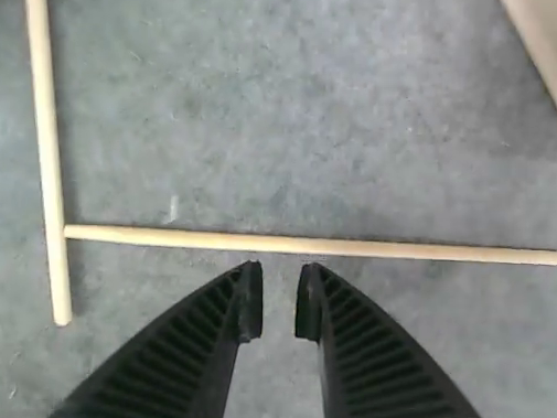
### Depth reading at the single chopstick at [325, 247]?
The camera is separated from the single chopstick at [325, 247] by 18 cm.

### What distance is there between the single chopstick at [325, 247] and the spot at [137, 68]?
The estimated distance from the spot at [137, 68] to the single chopstick at [325, 247] is 9 cm.

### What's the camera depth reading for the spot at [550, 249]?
Along the camera's viewing axis, the spot at [550, 249] is 19 cm out.

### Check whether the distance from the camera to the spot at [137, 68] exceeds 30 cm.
no

